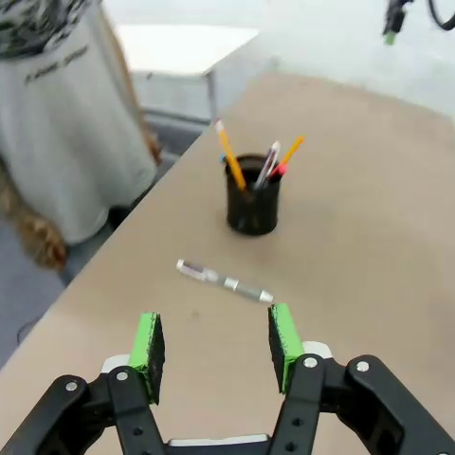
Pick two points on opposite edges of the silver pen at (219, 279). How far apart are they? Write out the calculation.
Actual size: about 14.1 cm
Edges: (177, 264), (273, 299)
Size in pixels = sqrt((273 - 177)^2 + (299 - 264)^2) = 102 px
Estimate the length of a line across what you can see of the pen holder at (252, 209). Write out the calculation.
Actual size: about 12.4 cm
Edges: (253, 154), (253, 235)
Size in pixels = 235 - 154 = 81 px
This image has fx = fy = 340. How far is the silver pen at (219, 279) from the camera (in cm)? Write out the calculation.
Depth = focal length * actual size / size in pixels = 340 * 14.1 / 102 = 47.0 cm
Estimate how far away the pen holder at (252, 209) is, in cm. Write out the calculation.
Depth = focal length * actual size / size in pixels = 340 * 12.4 / 81 = 52.0 cm
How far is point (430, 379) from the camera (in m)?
0.336
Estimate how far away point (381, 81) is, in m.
1.568
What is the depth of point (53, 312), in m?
0.447
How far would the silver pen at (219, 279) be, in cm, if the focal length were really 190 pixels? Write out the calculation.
Depth = focal length * actual size / size in pixels = 190 * 14.1 / 102 = 26.3 cm
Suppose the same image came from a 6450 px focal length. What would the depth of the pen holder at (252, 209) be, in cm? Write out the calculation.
Depth = focal length * actual size / size in pixels = 6450 * 12.4 / 81 = 987.4 cm
